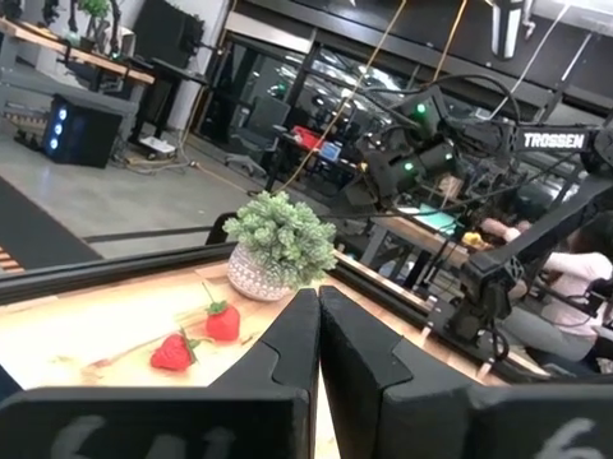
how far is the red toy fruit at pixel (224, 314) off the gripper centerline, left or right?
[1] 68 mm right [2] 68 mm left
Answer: 2
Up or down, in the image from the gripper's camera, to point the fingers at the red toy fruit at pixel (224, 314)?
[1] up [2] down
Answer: 2
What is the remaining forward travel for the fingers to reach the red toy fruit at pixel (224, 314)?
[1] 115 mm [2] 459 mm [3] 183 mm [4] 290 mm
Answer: 4
